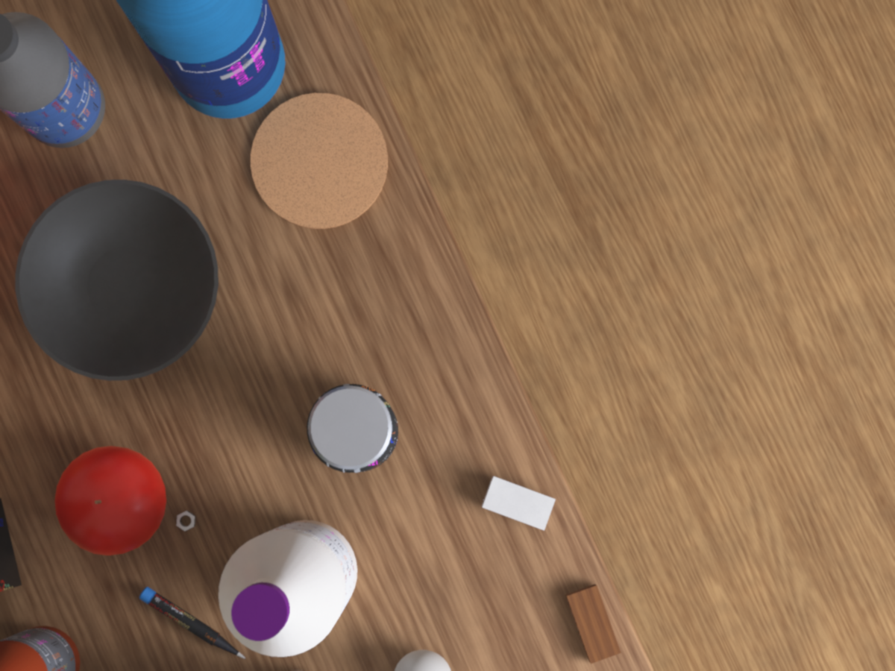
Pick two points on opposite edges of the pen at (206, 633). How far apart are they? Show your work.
Actual size: about 8.9 cm
Opposite edges: (142, 592), (244, 658)
Apparent size = sqrt((244 - 142)^2 + (658 - 592)^2) = 121 px
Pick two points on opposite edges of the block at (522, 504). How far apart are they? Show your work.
Actual size: about 4.8 cm
Opposite edges: (487, 491), (549, 514)
Apparent size = sqrt((549 - 487)^2 + (514 - 491)^2) = 66 px
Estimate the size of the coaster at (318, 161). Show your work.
Actual size: about 10.3 cm
Opposite edges: (250, 161), (387, 161)
Apparent size = 387 - 250 = 137 px
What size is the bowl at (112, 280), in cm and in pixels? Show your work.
Actual size: about 14.5 cm
Opposite edges: (16, 280), (218, 280)
Apparent size = 218 - 16 = 202 px
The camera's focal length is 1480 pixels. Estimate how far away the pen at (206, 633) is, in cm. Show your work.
Distance from the camera = focal length * actual size / apparent size = 1480 * 8.9 / 121 = 108.9 cm
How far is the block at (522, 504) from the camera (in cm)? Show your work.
Distance from the camera = focal length * actual size / apparent size = 1480 * 4.8 / 66 = 107.6 cm
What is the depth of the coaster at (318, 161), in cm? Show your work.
Distance from the camera = focal length * actual size / apparent size = 1480 * 10.3 / 137 = 111.3 cm
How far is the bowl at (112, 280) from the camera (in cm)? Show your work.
Distance from the camera = focal length * actual size / apparent size = 1480 * 14.5 / 202 = 106.2 cm
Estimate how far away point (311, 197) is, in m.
1.111
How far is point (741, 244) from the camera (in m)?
1.832
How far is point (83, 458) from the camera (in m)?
1.042
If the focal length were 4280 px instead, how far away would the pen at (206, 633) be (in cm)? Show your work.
Distance from the camera = focal length * actual size / apparent size = 4280 * 8.9 / 121 = 314.8 cm
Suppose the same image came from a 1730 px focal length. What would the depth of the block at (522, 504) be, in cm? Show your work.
Distance from the camera = focal length * actual size / apparent size = 1730 * 4.8 / 66 = 125.8 cm
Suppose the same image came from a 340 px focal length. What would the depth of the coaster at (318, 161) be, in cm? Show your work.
Distance from the camera = focal length * actual size / apparent size = 340 * 10.3 / 137 = 25.6 cm
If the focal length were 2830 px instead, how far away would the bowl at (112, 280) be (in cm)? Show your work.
Distance from the camera = focal length * actual size / apparent size = 2830 * 14.5 / 202 = 203.1 cm
